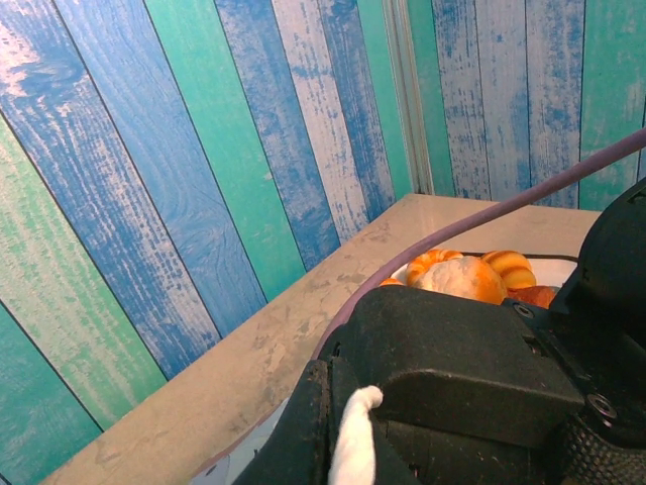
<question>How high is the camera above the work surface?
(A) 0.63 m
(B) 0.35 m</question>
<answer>B</answer>
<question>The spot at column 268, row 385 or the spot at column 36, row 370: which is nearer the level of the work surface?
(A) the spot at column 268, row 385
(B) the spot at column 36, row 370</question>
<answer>A</answer>
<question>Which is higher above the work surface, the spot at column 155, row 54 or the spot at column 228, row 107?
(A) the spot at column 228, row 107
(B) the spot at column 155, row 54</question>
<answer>B</answer>
